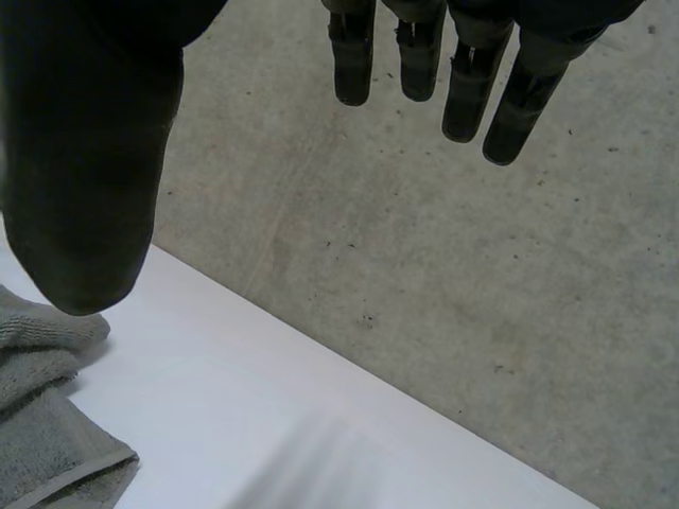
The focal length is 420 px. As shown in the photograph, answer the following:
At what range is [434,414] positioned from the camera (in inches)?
24.61

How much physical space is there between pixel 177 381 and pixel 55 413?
0.16 m

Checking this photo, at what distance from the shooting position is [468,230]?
1.988 feet

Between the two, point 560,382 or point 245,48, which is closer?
point 560,382

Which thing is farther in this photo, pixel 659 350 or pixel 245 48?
pixel 245 48

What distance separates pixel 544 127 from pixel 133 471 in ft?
2.00

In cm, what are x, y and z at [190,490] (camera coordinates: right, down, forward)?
(-11.9, 19.5, 33.8)

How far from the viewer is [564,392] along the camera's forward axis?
58.2 cm

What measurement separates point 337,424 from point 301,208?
336mm

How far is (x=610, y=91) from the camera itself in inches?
21.28

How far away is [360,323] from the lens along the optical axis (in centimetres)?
66.4

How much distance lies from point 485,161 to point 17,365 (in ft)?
1.88

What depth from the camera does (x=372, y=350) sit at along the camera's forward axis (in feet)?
2.17

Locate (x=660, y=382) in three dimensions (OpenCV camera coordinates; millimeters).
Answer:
(428, 173, 546)

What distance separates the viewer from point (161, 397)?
420 millimetres

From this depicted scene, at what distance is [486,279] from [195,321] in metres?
0.42

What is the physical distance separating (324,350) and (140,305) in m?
0.28

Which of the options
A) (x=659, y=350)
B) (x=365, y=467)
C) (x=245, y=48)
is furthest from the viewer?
(x=245, y=48)

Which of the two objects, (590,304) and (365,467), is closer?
(365,467)

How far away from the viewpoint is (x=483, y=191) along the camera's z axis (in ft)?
1.96

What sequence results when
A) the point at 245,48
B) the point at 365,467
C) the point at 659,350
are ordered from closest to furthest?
the point at 365,467
the point at 659,350
the point at 245,48

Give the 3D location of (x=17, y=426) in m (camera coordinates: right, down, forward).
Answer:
(-0.212, 0.117, 0.276)

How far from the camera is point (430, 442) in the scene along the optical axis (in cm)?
55.2
